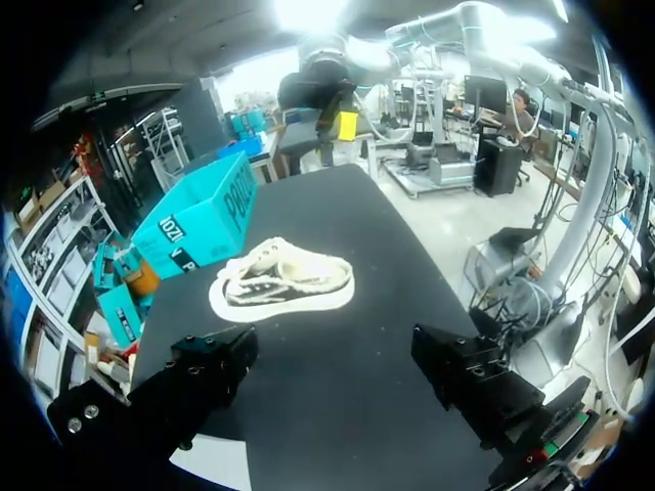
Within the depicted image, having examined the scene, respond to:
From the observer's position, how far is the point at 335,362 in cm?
27.3

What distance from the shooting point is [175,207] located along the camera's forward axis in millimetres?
587

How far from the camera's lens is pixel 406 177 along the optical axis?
2004 millimetres

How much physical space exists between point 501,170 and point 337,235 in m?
2.047

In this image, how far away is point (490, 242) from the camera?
2.925 ft

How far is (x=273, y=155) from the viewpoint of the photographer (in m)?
1.371

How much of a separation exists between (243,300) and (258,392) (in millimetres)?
143

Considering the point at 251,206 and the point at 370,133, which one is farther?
the point at 370,133

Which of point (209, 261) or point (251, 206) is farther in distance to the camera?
point (251, 206)

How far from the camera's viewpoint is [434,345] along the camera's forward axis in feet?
0.267

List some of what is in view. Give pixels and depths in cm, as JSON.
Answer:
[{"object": "teal box", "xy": [200, 219], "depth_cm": 39.5}, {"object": "sneaker", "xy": [281, 285], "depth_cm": 28.3}]

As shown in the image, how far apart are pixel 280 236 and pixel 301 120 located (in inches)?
81.45

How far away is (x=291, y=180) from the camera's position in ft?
2.458

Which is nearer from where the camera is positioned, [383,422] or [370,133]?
[383,422]

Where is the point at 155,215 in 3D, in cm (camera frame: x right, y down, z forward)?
(-53.8, -11.2, 47.8)

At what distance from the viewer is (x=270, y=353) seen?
0.973 feet

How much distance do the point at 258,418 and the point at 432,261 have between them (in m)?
0.389

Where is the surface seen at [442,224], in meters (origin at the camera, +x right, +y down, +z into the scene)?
(0.853, -0.219, 1.539)
